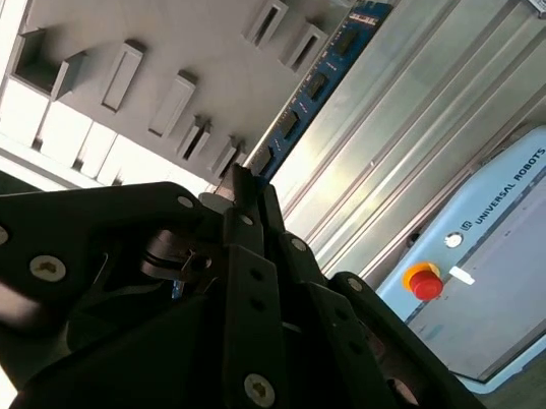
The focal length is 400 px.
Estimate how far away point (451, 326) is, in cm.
44.4
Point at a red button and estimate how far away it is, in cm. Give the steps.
Location: (427, 285)
Edges: (419, 271), (433, 298)
Size in the image = √((433 - 419)² + (298 - 271)²) = 30 px
True size ≈ 2.8 cm
Depth = focal length × true size / size in the image = 400 × 2.8 / 30 = 37.3 cm
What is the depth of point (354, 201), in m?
0.398
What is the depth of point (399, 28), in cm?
31.7
